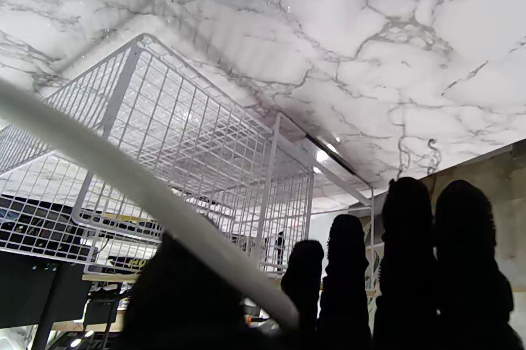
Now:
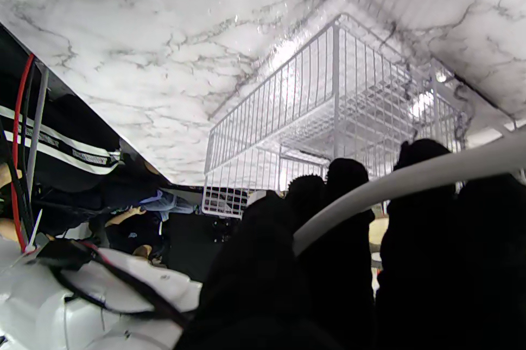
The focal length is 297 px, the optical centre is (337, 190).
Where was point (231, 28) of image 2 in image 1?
[5, 11]
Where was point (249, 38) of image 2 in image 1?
[37, 30]
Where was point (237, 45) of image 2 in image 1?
[22, 35]
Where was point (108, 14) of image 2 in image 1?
out of view
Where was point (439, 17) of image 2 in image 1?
[279, 73]
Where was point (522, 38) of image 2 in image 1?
[365, 116]
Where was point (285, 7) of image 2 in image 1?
[82, 7]
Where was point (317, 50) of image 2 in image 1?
[113, 67]
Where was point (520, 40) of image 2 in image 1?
[363, 117]
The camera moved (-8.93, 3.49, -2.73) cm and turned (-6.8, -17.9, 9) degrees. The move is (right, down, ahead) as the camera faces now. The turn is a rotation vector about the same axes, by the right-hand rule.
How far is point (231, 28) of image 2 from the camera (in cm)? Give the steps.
In image 1: (5, 11)
Lens distortion: too large to triangulate
Depth by eye: about 30.5 cm
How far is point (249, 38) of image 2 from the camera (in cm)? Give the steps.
In image 1: (37, 30)
Lens distortion: too large to triangulate
Depth by eye: about 31.9 cm
